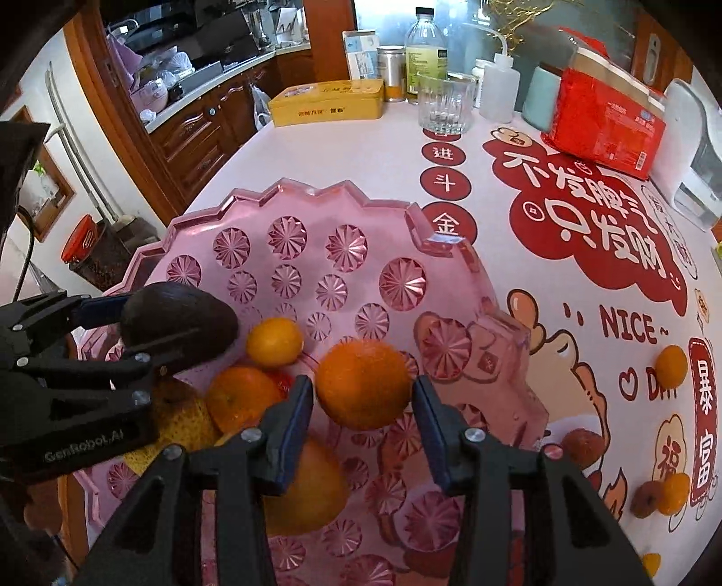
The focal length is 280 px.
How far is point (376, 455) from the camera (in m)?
0.143
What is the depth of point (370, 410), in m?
0.103
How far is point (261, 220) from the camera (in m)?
0.172
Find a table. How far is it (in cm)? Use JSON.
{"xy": [361, 149], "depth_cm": 30.3}
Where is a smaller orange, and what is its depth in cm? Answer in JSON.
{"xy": [274, 341], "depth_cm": 15.2}
